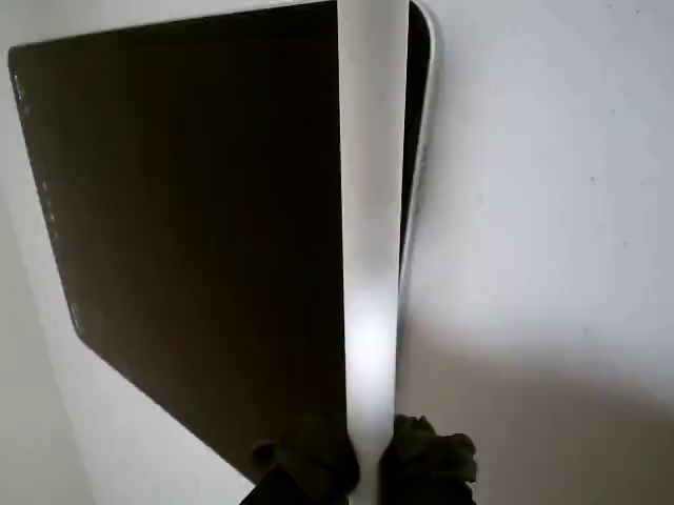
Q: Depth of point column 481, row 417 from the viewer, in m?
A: Maybe 0.134m.
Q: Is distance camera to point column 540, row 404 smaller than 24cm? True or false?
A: true
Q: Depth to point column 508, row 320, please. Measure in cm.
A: I'd say 11.6cm.
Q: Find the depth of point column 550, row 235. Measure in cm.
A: I'd estimate 10.2cm.
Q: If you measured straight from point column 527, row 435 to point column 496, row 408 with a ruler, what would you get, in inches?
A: About 0.5in.
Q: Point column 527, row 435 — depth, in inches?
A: It's roughly 4.9in from the lens.
